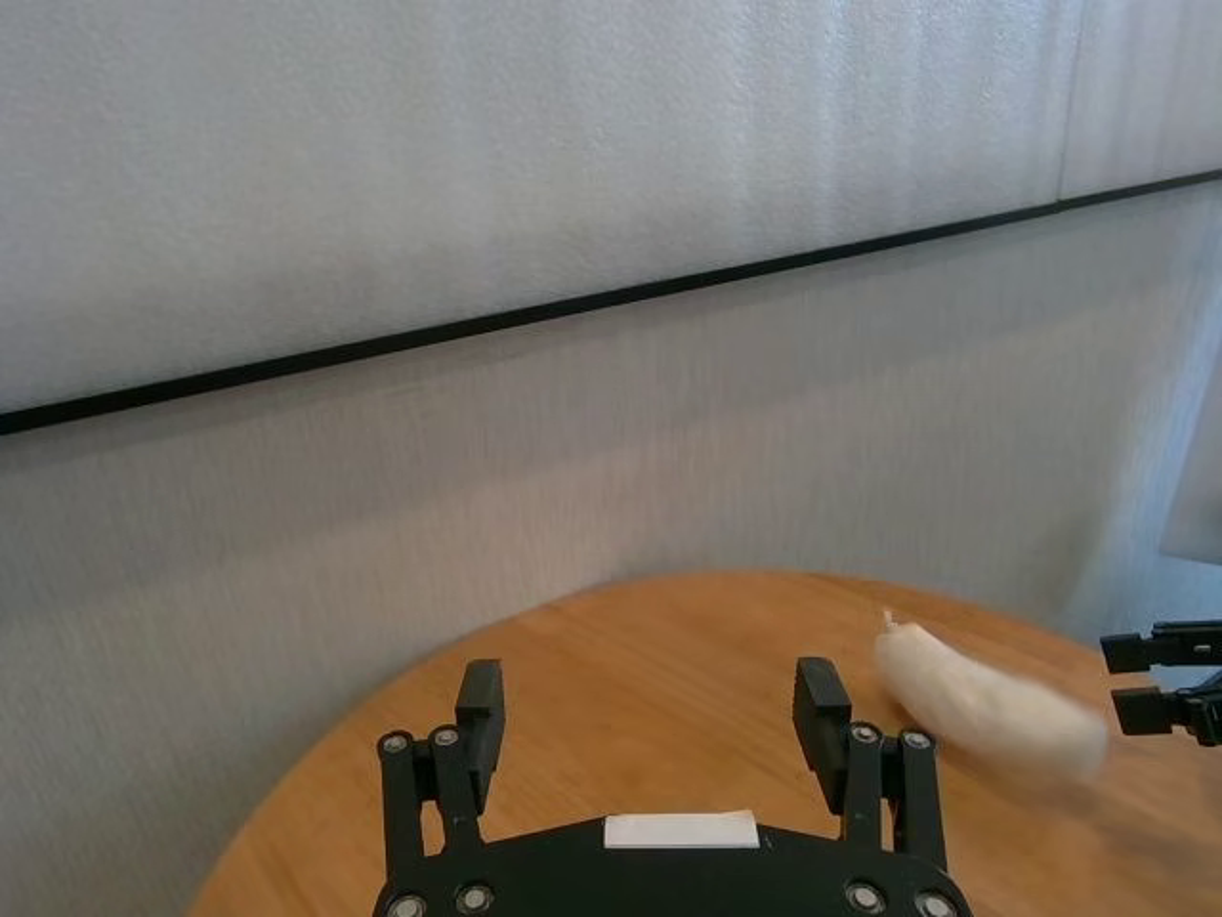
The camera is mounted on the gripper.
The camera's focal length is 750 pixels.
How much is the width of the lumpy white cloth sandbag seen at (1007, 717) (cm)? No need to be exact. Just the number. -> 5
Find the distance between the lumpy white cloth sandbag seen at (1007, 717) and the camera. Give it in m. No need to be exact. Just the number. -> 0.41
